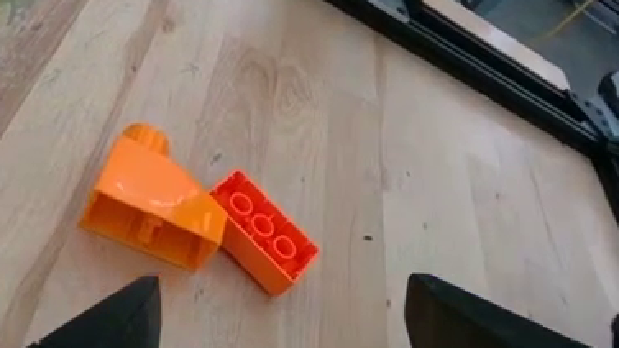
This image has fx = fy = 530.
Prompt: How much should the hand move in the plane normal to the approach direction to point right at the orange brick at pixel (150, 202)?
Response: left: 4.7 centimetres, down: 2.8 centimetres

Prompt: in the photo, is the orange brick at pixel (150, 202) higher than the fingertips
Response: yes

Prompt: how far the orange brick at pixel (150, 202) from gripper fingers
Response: 14.0 centimetres

